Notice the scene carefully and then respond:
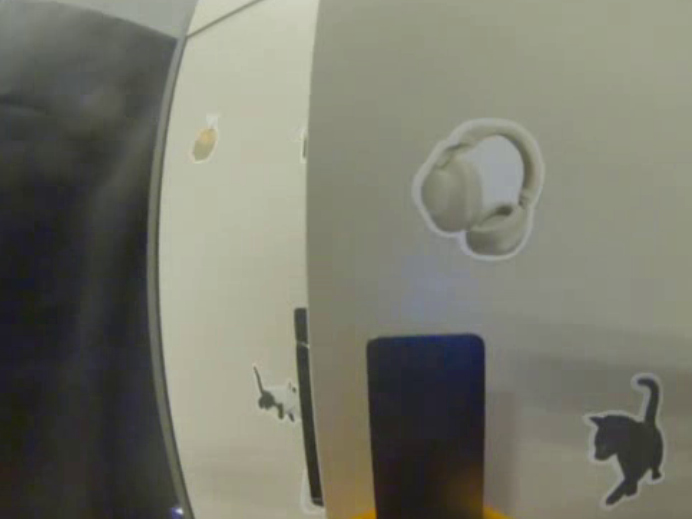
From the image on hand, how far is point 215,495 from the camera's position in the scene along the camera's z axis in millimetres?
351

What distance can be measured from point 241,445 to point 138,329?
1.751 feet

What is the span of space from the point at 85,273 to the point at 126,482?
41.9 cm

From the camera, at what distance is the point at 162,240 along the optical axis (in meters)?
0.40

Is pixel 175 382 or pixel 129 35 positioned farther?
pixel 129 35

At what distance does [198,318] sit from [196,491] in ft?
0.61

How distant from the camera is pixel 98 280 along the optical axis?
2.449 feet

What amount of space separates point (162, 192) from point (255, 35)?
0.602ft

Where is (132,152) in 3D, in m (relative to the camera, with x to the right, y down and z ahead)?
(-0.443, -0.259, 0.858)

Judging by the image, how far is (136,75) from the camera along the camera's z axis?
909 mm

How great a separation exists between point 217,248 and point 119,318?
0.52m

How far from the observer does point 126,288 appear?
0.78m

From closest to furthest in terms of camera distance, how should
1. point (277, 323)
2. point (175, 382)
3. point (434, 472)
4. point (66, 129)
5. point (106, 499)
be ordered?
1. point (434, 472)
2. point (277, 323)
3. point (175, 382)
4. point (106, 499)
5. point (66, 129)

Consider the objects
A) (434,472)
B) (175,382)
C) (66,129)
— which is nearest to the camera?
(434,472)

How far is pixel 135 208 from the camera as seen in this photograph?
0.83 metres

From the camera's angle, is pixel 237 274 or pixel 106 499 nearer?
pixel 237 274

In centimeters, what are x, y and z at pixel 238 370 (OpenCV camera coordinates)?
(-8.2, 9.1, 33.0)

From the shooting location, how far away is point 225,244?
347mm

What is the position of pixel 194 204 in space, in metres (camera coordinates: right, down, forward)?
(-0.130, -0.055, 0.376)

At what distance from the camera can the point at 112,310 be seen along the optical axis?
0.75 m

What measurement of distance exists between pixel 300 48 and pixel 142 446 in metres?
0.74

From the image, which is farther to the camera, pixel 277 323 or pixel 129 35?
pixel 129 35

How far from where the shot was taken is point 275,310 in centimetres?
31.0
